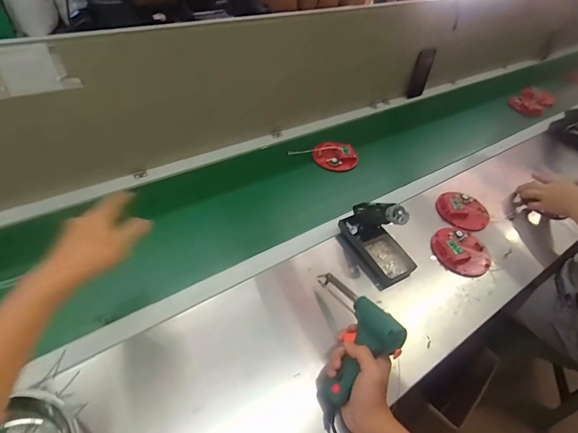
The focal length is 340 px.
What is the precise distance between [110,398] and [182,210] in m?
0.538

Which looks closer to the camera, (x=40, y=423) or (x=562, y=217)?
(x=40, y=423)

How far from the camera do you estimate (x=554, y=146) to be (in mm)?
1110

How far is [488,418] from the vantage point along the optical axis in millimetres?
1132

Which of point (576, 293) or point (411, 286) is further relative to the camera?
point (576, 293)

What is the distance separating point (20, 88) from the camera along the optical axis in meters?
0.547

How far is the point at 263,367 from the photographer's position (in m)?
0.669

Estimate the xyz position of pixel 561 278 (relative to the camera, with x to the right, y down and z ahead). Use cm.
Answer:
(65.6, 15.0, 80.7)

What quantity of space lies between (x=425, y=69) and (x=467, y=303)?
2.566 ft

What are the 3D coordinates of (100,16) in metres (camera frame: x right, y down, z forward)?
(-1.137, -1.205, 2.023)

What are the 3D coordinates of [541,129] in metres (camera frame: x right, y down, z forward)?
(0.854, -0.294, 1.132)

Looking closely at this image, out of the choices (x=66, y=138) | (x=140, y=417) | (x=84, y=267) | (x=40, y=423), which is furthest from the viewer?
(x=66, y=138)

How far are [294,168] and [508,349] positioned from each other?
2.835ft

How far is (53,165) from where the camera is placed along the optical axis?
36.57 inches

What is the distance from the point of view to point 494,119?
3.443 ft

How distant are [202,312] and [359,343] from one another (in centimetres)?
34.6

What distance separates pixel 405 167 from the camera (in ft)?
3.989

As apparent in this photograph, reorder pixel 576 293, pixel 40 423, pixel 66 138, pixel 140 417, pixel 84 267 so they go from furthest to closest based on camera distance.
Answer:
pixel 66 138, pixel 576 293, pixel 140 417, pixel 40 423, pixel 84 267

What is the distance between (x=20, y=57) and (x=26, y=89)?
48 millimetres

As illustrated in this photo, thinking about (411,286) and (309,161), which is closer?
(411,286)

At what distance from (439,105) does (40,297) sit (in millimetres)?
1114

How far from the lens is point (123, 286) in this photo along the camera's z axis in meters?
0.978

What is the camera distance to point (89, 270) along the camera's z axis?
1.297 feet
